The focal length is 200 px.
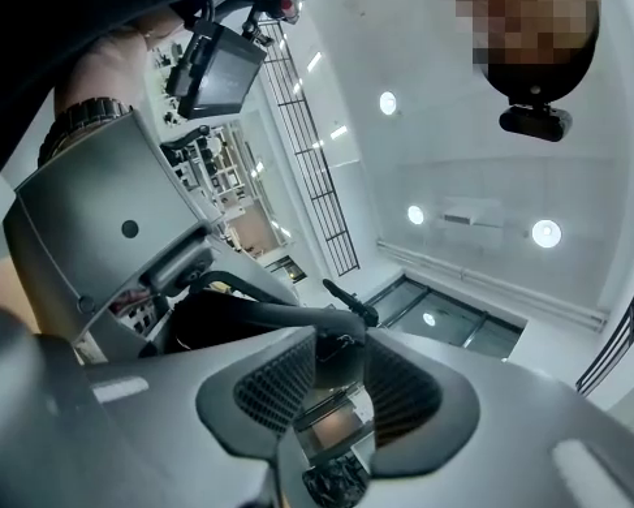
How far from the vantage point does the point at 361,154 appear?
15.214 ft

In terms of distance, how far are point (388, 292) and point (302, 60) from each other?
6052mm

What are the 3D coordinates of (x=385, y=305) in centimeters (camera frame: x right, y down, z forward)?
(160.3, 123.9, 444.3)

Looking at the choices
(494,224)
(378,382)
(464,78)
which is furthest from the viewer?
(494,224)

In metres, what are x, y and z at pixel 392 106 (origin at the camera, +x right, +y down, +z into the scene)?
(1.488, -2.996, 3.171)

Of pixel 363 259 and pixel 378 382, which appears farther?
pixel 363 259

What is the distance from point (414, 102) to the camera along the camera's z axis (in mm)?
2856

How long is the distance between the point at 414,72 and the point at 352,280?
16.178ft

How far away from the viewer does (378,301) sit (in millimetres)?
4627

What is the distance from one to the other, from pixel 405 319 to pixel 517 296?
226.7cm

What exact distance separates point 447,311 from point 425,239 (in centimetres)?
177.4

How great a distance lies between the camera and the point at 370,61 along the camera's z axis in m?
2.940

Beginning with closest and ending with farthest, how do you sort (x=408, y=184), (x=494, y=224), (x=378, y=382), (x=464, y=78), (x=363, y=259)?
(x=378, y=382)
(x=464, y=78)
(x=494, y=224)
(x=408, y=184)
(x=363, y=259)

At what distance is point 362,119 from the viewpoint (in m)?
3.981

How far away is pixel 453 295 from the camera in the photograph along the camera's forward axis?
358.8 cm

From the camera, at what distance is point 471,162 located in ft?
8.656

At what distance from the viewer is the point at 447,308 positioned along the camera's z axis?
12.000 ft

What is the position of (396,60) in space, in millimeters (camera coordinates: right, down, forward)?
(1449, -3710, 2562)

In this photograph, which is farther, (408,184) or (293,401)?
(408,184)

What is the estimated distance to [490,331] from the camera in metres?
2.772

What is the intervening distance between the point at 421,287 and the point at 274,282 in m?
5.043

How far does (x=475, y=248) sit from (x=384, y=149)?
2.997 metres

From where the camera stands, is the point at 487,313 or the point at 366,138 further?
the point at 366,138
